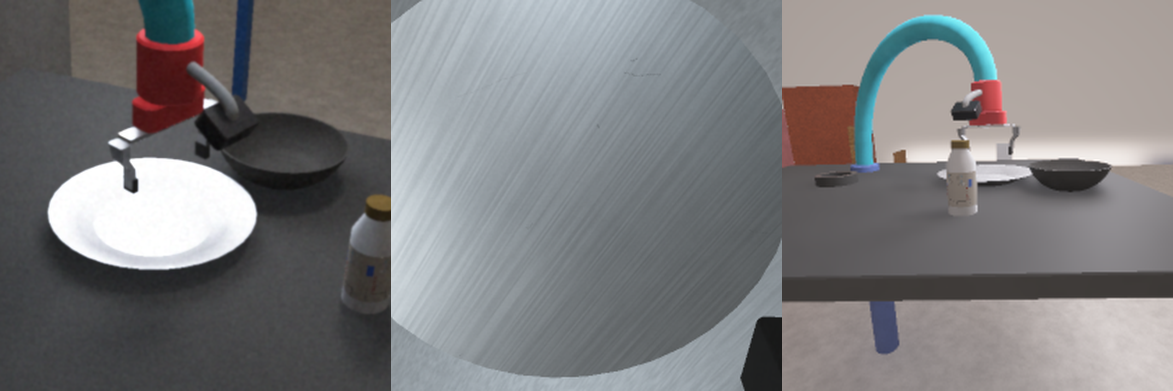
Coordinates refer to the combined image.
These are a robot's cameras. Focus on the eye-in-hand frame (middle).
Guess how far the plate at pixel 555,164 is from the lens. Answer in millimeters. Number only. 174
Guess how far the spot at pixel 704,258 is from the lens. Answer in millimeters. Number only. 192
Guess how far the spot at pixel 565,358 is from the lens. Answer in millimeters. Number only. 213
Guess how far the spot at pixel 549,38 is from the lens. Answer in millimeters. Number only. 156
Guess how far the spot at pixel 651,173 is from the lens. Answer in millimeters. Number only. 176
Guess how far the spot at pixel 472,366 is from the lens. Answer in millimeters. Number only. 213
